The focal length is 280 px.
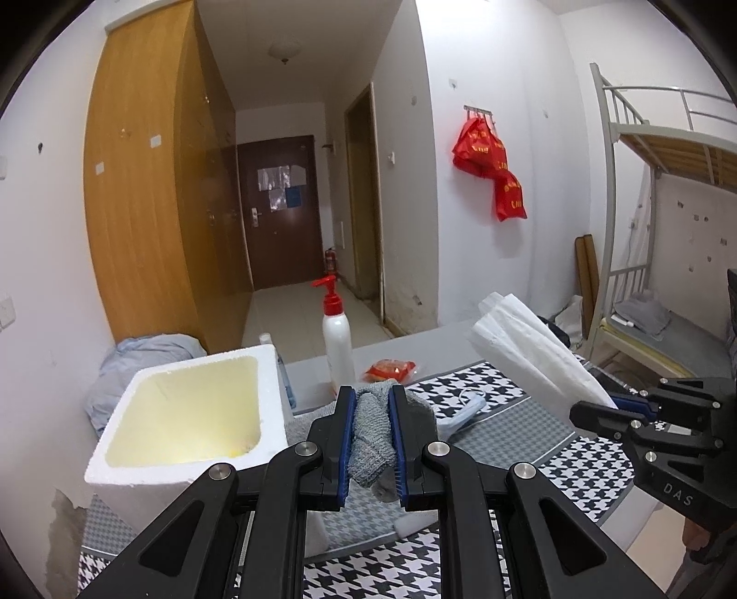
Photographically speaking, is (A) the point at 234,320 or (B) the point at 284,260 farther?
(B) the point at 284,260

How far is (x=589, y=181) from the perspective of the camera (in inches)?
64.63

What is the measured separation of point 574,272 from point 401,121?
1786 millimetres

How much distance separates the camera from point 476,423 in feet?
1.224

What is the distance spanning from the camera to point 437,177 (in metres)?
1.275

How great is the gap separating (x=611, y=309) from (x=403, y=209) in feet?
4.701

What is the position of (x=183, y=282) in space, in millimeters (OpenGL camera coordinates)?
(-921, 187, -1164)

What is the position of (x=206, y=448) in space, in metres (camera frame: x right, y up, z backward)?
(-0.213, -0.165, -0.294)

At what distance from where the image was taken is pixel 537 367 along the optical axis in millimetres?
159

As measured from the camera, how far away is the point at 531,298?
5.896 ft

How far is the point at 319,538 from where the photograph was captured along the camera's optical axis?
19.8 cm

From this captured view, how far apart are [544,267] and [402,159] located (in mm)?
1239

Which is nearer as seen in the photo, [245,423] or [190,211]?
[245,423]

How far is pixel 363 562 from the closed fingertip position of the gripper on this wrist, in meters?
0.216

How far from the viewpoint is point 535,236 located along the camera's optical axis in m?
1.615

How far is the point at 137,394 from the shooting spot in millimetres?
214

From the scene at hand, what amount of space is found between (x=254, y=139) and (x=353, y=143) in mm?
1617

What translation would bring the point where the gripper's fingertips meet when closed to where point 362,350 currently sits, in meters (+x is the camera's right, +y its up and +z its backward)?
(-0.016, -0.029, -0.460)

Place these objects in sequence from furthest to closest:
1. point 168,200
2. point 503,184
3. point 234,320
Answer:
point 234,320, point 503,184, point 168,200

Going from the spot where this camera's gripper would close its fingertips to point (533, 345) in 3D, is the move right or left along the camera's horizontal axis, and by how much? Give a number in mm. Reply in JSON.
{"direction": "right", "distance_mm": 107}

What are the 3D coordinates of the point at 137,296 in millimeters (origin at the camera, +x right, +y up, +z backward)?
(-1200, 120, -1087)

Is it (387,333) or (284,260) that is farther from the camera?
(284,260)

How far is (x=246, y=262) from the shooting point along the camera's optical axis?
335.3 centimetres

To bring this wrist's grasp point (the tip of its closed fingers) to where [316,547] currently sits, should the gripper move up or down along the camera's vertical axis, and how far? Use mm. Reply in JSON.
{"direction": "down", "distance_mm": 179}

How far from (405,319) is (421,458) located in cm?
198.2

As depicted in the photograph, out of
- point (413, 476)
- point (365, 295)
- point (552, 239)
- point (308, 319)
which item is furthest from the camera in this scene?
point (365, 295)

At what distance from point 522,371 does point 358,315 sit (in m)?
2.553
